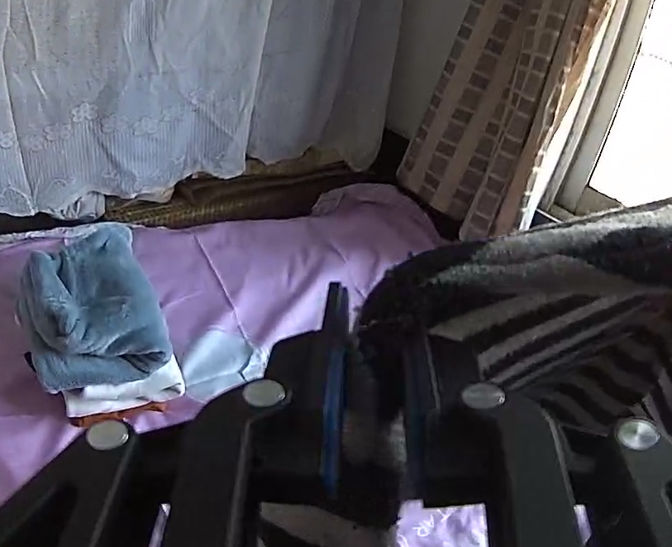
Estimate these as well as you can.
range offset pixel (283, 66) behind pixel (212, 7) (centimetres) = 17.1
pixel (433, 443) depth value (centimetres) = 7.9
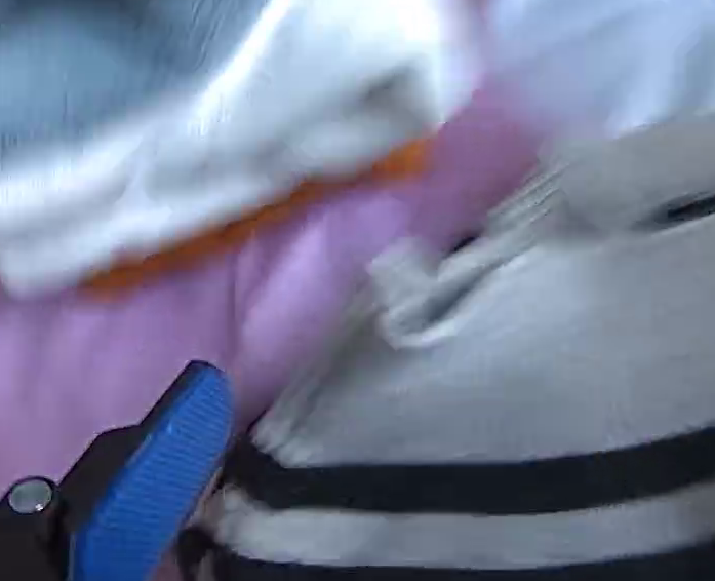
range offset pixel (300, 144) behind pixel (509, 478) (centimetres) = 3.9
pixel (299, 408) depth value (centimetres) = 14.5
